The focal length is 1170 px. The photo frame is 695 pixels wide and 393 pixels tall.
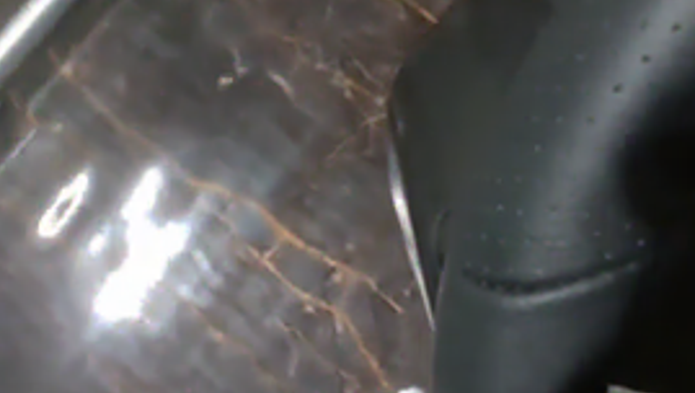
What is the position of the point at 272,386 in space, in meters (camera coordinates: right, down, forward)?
(-0.028, 0.070, 0.435)

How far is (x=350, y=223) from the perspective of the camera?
0.442 metres

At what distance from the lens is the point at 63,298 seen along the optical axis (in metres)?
0.468

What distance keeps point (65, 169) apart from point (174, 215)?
0.055 meters

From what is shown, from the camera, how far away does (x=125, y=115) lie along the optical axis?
18.96 inches

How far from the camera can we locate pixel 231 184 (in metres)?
0.460

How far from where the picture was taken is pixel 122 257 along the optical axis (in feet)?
1.527

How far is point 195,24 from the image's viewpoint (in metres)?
0.482

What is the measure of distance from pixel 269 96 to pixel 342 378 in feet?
0.380

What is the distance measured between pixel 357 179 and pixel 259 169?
41 mm

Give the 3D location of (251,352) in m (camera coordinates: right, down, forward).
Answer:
(-0.036, 0.059, 0.440)

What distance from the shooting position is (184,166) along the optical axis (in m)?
0.468

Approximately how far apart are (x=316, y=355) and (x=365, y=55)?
118mm

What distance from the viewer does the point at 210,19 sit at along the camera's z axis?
481mm

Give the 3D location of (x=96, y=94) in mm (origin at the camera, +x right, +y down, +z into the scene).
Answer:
(-105, -43, 488)

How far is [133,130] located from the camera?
0.478 meters
